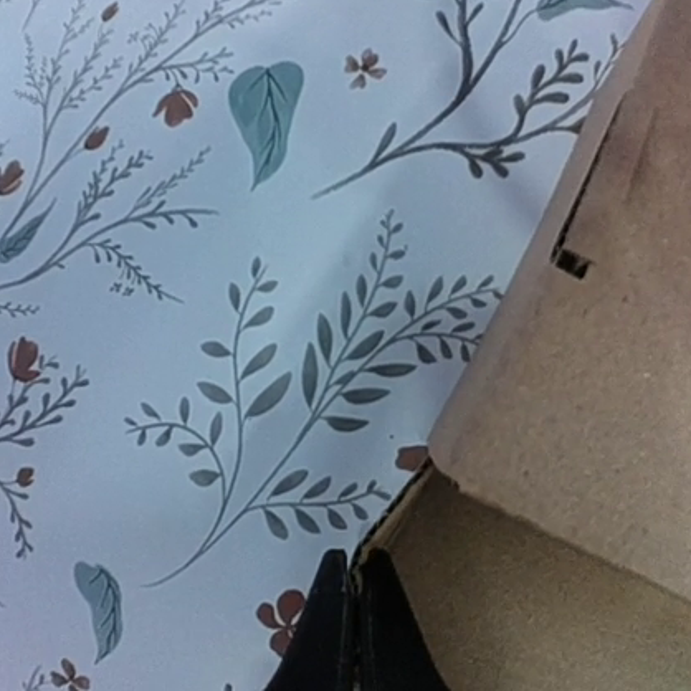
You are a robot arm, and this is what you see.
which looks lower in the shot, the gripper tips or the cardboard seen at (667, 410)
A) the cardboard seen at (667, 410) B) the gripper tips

B

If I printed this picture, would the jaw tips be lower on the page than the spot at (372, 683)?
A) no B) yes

A

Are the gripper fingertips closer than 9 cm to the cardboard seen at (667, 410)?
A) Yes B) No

A

